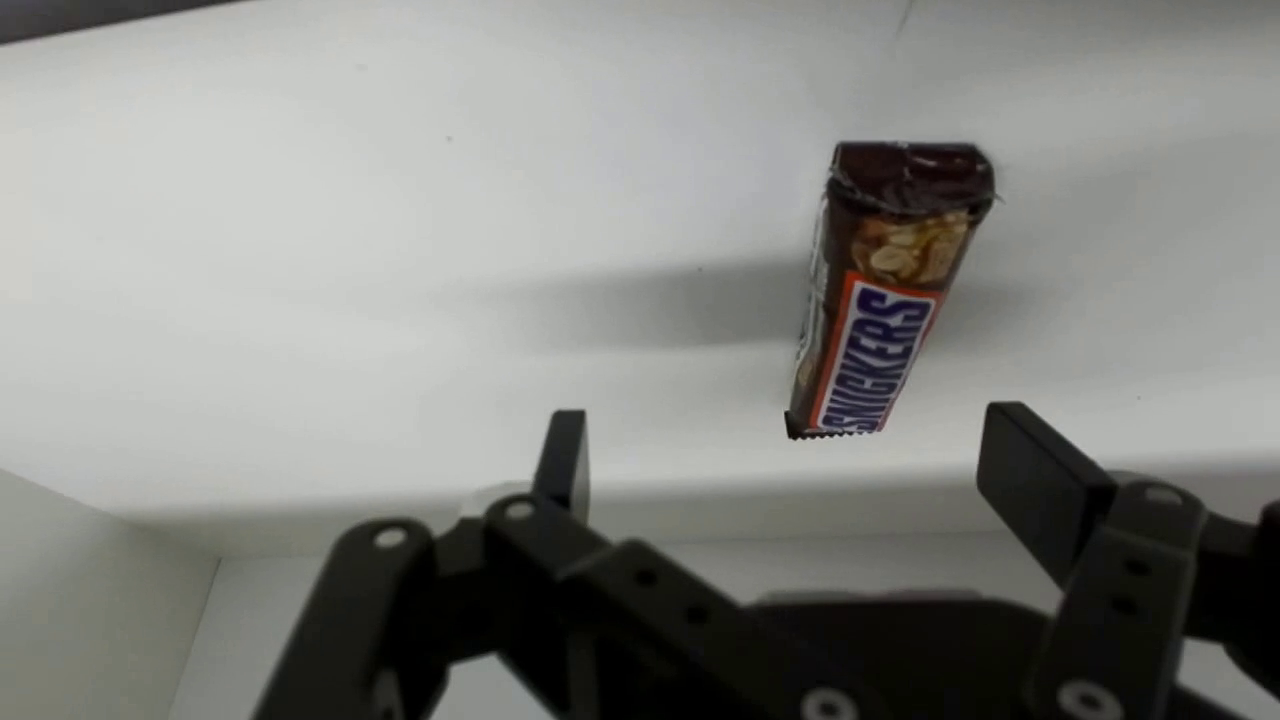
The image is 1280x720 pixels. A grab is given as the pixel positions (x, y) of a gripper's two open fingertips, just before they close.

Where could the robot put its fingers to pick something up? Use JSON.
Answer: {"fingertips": [[762, 309], [951, 309]]}

